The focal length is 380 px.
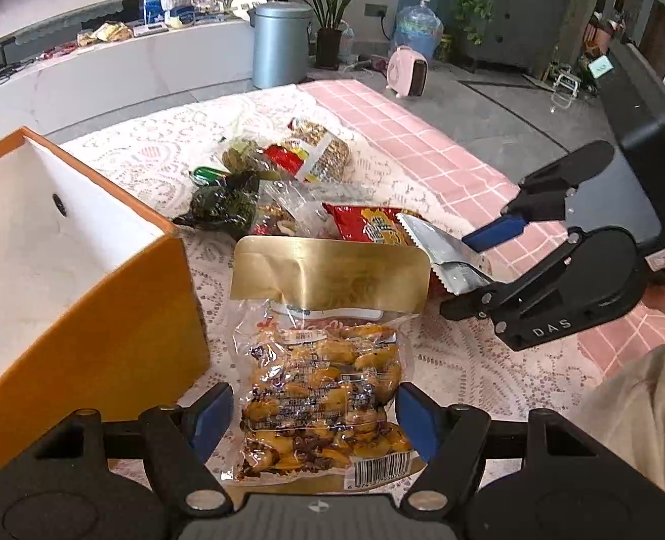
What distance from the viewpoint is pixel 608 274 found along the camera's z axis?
0.469ft

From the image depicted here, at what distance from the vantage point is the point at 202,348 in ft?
0.681

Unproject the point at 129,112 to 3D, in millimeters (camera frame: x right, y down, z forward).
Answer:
(-837, -683, 1324)

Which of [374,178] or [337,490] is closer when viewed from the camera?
[337,490]

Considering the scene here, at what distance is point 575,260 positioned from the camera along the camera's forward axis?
165 mm

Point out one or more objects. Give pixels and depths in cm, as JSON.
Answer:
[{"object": "open orange box", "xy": [63, 287], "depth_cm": 24.2}]

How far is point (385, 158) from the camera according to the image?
1.405 feet

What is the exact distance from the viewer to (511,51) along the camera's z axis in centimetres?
235.3

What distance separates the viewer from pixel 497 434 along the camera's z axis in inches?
3.33

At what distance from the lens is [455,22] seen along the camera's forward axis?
215.1cm

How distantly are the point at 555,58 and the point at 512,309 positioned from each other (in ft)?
12.710

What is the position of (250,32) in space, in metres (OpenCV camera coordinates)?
(-0.355, -1.080, 1.432)

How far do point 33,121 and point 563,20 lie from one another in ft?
12.660

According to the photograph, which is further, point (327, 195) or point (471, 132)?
point (471, 132)

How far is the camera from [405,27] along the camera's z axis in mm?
1966

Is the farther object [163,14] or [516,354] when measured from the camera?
[163,14]

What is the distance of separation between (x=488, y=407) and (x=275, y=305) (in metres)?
0.181

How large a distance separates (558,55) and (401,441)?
13.098ft
